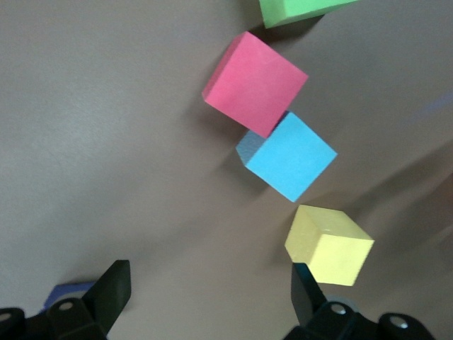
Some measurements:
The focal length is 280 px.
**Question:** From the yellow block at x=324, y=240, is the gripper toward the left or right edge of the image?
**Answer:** left

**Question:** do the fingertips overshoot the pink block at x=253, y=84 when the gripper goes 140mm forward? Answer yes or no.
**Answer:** yes

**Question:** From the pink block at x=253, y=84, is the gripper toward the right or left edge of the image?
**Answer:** left

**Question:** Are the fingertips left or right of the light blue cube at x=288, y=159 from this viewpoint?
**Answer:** left

